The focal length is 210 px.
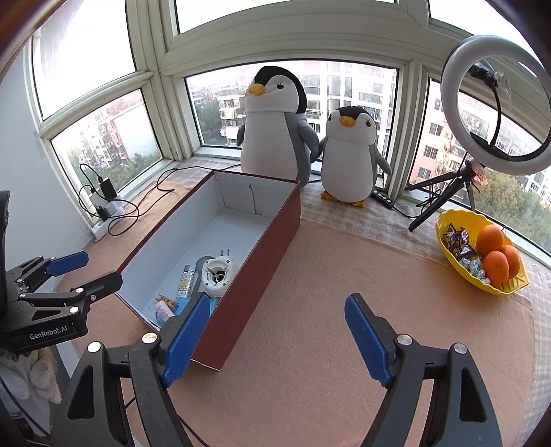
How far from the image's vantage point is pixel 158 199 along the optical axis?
520mm

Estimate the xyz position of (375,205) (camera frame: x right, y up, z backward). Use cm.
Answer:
(23.1, 7.8, -45.7)

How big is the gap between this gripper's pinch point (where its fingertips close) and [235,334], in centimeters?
17.9

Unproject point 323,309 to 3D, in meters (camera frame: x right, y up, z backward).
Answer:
(0.071, -0.107, -0.307)

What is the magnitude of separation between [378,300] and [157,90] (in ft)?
2.75

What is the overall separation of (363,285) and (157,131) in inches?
31.21

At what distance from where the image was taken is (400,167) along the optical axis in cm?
39.3

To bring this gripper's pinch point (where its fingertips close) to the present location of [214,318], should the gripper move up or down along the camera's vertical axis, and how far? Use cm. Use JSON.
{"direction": "down", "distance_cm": 4.8}

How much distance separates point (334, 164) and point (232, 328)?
35.9 cm

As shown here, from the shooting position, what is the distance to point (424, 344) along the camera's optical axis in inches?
9.43

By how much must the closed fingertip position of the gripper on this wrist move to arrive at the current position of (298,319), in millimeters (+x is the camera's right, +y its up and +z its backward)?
(32, -84, -170)

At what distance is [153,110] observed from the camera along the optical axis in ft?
1.79

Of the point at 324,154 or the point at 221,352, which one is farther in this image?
the point at 324,154

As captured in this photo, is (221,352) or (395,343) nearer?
(395,343)

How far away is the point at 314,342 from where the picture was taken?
27.4cm

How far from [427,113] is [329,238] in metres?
0.36

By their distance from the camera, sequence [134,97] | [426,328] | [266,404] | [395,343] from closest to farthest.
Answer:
[395,343]
[266,404]
[426,328]
[134,97]

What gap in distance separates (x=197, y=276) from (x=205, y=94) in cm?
58.9

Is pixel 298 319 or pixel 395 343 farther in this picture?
pixel 298 319

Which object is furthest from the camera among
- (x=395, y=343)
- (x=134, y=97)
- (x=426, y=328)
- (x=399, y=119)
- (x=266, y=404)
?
(x=134, y=97)

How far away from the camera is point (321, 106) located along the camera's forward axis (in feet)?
1.45

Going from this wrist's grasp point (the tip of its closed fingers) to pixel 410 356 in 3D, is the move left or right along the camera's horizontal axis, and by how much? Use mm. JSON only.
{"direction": "right", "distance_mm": 49}

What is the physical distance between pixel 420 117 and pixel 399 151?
96mm

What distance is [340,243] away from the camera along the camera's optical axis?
0.39 metres

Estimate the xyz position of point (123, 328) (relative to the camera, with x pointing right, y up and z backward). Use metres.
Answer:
(-0.283, -0.165, -0.293)

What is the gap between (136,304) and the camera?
30.3 cm

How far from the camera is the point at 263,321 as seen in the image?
30.2 centimetres
